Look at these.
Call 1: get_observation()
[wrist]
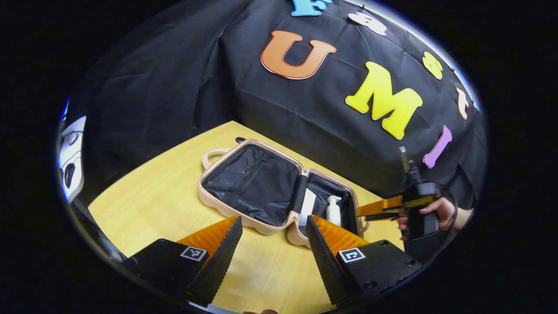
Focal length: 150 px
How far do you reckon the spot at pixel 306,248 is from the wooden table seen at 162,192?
Approximately 376 mm.
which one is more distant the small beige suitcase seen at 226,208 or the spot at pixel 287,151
The spot at pixel 287,151.
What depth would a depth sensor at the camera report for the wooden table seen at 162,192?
Approximately 236 mm.
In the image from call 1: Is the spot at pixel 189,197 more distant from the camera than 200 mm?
Yes.
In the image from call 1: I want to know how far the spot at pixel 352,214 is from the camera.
Approximately 380 mm.
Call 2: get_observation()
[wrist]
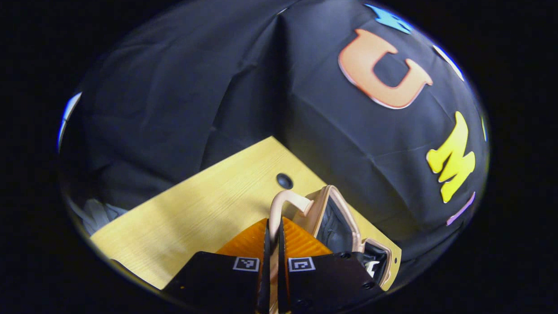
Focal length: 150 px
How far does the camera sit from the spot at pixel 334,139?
Approximately 400 mm.
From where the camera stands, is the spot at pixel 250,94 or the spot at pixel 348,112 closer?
The spot at pixel 348,112.
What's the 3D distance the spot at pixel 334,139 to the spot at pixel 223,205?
Approximately 352 mm.
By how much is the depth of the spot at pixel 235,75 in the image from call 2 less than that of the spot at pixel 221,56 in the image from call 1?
99 mm.
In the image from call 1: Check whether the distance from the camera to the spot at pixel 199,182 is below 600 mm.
Yes.
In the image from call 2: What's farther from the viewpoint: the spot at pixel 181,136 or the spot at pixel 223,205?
The spot at pixel 181,136.
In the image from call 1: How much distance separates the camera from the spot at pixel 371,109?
Approximately 495 mm.
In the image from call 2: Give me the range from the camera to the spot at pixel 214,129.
Approximately 539 mm.
